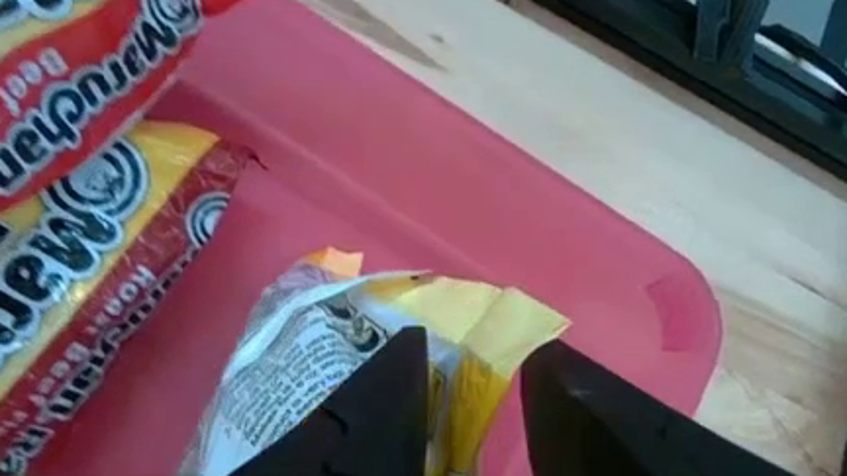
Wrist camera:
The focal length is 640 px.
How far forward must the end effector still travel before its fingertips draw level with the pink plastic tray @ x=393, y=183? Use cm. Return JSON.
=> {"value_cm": 11}
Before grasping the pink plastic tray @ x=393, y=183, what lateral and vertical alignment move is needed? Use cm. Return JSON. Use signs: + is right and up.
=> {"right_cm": -2, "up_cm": 0}
